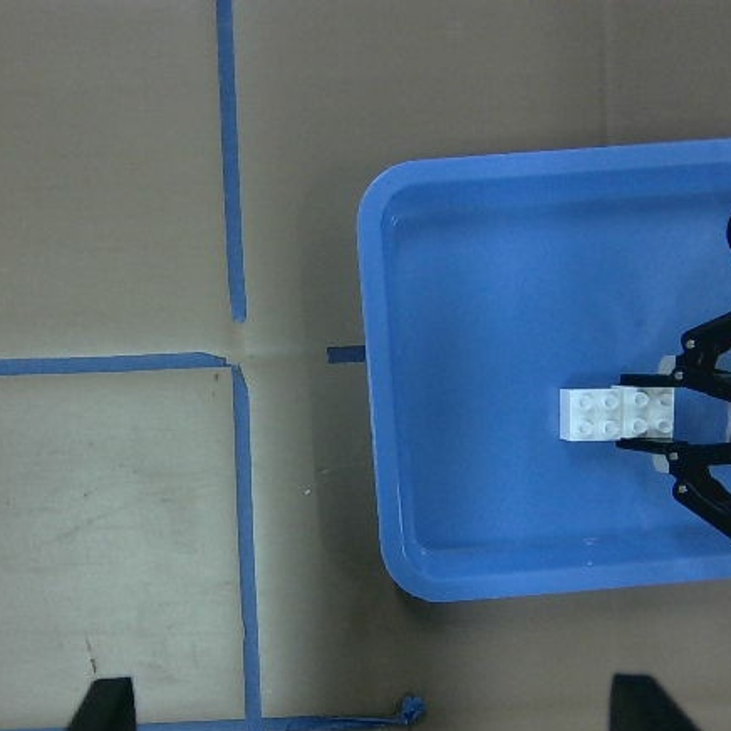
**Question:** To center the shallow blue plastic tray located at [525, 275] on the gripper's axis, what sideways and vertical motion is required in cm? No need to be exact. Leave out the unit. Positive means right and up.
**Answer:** 12, 10

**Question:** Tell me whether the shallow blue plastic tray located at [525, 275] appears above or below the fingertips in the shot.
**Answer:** above

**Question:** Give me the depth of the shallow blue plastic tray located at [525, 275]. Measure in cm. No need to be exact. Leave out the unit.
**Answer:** 50

